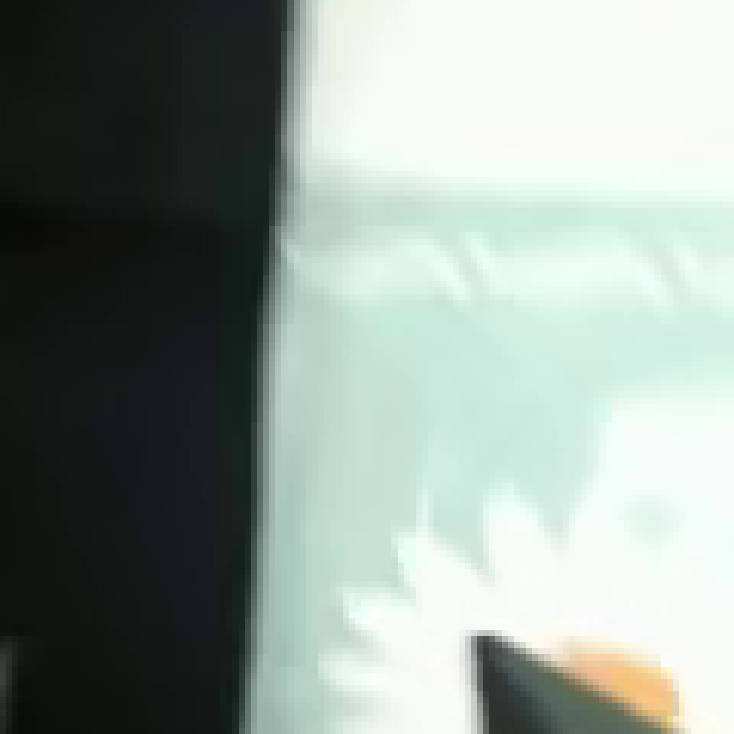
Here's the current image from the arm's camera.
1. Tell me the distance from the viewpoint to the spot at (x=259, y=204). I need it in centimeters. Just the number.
26.7
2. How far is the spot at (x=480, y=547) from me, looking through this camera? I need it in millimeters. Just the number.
317
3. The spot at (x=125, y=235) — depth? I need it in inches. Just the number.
10.7
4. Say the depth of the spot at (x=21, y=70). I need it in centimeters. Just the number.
25.2
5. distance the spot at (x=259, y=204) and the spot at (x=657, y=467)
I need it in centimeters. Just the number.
10.2
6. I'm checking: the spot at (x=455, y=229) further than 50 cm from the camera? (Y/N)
N
